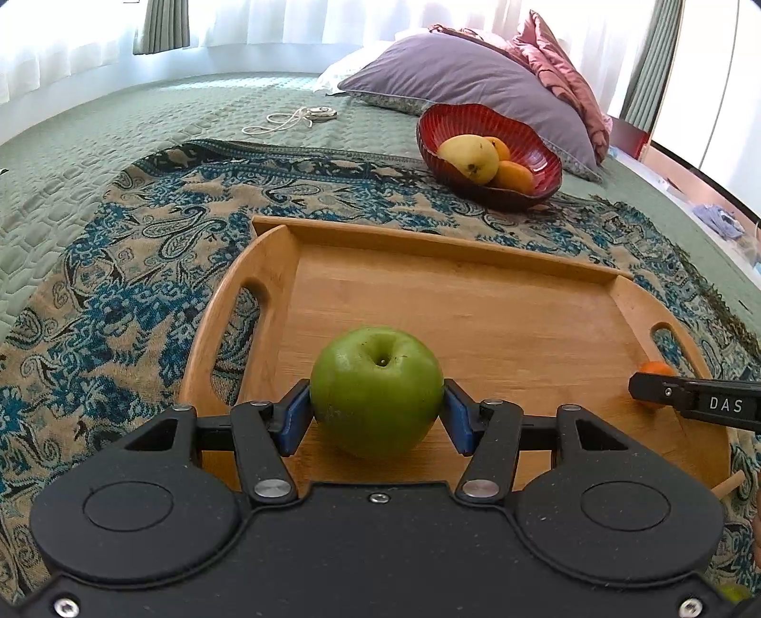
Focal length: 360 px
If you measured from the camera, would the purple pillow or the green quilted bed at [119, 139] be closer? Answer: The green quilted bed
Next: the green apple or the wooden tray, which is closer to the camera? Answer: The green apple
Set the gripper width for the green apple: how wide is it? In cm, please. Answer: About 5.0 cm
